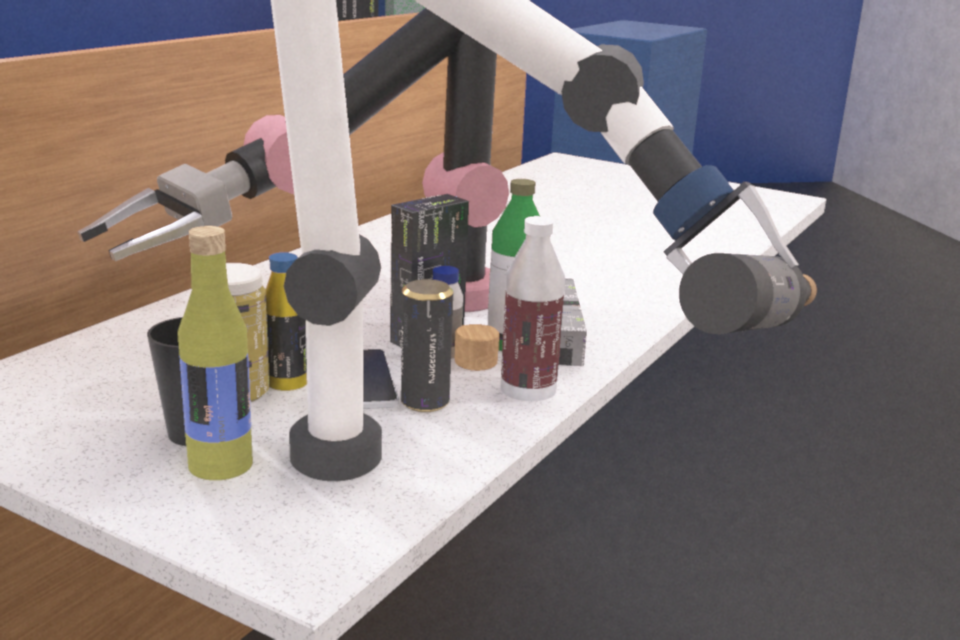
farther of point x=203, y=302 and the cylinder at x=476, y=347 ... The cylinder at x=476, y=347.
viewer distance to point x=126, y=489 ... 93 cm.
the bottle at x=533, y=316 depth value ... 109 cm.
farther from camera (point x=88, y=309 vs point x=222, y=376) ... Point x=88, y=309.
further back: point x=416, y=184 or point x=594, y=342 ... Point x=416, y=184.
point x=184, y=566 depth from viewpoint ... 83 cm.
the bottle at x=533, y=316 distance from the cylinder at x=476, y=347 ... 12 cm.
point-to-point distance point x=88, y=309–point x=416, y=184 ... 77 cm.
